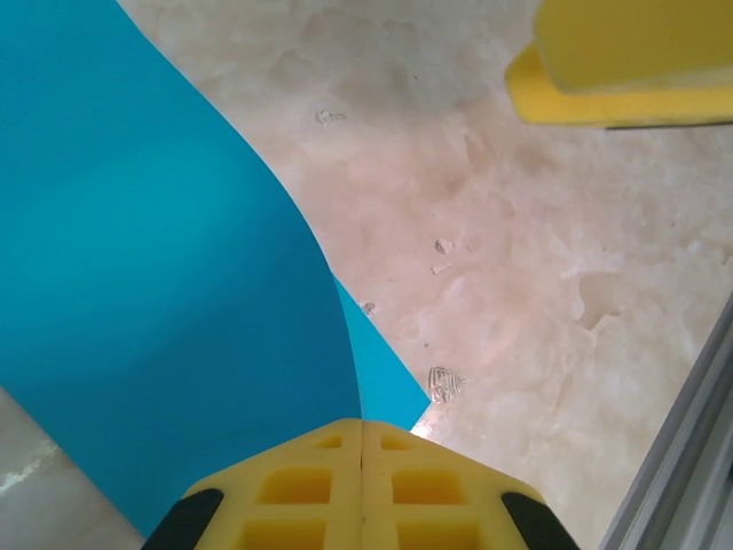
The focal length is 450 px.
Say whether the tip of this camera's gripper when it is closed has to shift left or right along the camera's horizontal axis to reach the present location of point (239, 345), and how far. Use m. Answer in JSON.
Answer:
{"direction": "left", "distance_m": 0.038}

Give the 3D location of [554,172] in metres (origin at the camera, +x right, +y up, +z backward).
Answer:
(0.105, 0.057, -0.239)

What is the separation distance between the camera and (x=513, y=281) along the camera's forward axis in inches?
8.12

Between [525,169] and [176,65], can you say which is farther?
[525,169]

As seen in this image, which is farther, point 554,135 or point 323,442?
point 554,135

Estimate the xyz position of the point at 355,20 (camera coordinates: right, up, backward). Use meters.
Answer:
(-0.002, 0.116, -0.200)

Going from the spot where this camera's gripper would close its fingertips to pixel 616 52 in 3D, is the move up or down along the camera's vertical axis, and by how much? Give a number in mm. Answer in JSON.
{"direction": "up", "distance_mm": 68}

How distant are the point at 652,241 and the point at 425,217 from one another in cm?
16.7

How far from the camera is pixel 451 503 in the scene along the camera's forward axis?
0.070 m

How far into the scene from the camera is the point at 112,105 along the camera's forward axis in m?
0.141

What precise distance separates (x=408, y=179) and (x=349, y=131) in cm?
3.2

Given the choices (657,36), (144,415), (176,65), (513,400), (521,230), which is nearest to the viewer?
(657,36)

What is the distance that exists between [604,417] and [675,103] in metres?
0.176

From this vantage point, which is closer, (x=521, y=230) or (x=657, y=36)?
(x=657, y=36)

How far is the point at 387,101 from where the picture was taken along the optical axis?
0.197 m

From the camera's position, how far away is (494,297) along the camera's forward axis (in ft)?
0.652

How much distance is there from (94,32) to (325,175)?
0.088 metres

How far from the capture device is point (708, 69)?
0.200 ft

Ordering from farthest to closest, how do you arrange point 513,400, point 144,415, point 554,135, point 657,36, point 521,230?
1. point 554,135
2. point 521,230
3. point 513,400
4. point 144,415
5. point 657,36

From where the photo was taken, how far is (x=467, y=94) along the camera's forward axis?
22.2 centimetres

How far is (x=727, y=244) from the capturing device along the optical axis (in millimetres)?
312

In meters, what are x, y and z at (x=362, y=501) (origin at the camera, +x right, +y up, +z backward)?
(0.000, -0.030, -0.061)

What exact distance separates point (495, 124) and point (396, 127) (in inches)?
2.44

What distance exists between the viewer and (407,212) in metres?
0.187

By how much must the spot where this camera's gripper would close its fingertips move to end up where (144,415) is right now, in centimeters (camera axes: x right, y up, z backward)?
(-6.1, -0.4, -3.1)

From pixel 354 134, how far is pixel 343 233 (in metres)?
0.044

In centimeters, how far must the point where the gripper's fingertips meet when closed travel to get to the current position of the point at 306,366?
5.6
